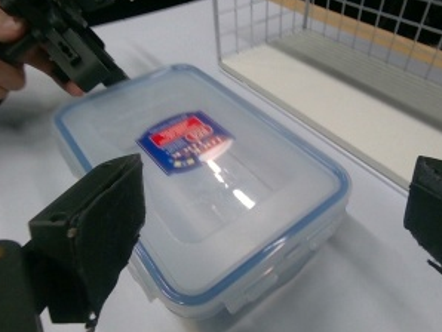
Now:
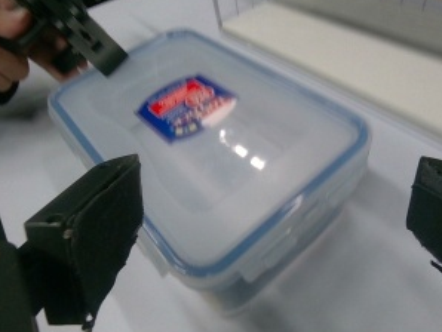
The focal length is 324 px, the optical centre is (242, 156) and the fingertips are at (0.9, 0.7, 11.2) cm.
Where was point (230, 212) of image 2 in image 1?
[219, 246]
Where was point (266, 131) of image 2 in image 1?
[258, 172]
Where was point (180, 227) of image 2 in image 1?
[171, 256]
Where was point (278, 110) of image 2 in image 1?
[270, 154]
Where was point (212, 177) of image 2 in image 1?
[205, 211]
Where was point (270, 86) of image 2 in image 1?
[264, 130]
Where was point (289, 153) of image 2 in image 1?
[278, 195]
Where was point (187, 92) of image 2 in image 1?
[187, 127]
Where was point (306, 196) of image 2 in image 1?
[289, 237]
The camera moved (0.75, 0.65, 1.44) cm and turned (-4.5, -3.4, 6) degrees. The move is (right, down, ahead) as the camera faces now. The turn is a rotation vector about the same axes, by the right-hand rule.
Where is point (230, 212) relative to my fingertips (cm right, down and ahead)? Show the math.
Same point in image 1: (219, 246)
Lens distortion: small
Corrected for the turn = (219, 246) rotated by (4.5, 3.4, -6) degrees = (247, 220)
Parallax in x = 247 - 230 = 17 px
Pixels from centre = 247 - 242 = 5 px
Depth = (focal length * move right - pixels from centre * move ahead) / parallax = (324 * 0.75 - 5 * 1.44) / 17 = (243 - 7.2) / 17 = 235.8 / 17 = 13.9 cm
Right of the camera = (x - centre x) * depth / focal length = (230 - 242) * 13.9 / 324 = -0.5 cm
Down from the camera = (y - centre y) * depth / focal length = (212 - 156) * 13.9 / 324 = 2.4 cm
Offset = (right, down, depth) - fingertips = (-0.5, 2.4, 13.9) - (0.9, 0.7, 11.2) = (-1.4, 1.7, 2.7) cm
Is that point where the fingertips would close? no
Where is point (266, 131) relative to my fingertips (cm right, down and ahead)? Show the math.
Same point in image 1: (258, 172)
Lens distortion: small
Corrected for the turn = (258, 172) rotated by (4.5, 3.4, -6) degrees = (278, 144)
Parallax in y = 144 - 131 = 13 px
Pixels from centre = 144 - 156 = -12 px
Depth = (focal length * move down - pixels from centre * move ahead) / parallax = (324 * 0.65 - (-12) * 1.44) / 13 = (210.6 - (-17.28)) / 13 = 227.88 / 13 = 17.5 cm
Right of the camera = (x - centre x) * depth / focal length = (266 - 242) * 17.5 / 324 = 1.3 cm
Down from the camera = (y - centre y) * depth / focal length = (131 - 156) * 17.5 / 324 = -1.4 cm
Offset = (right, down, depth) - fingertips = (1.3, -1.4, 17.5) - (0.9, 0.7, 11.2) = (0.4, -2.1, 6.3) cm
Is that point where the fingertips would close? no
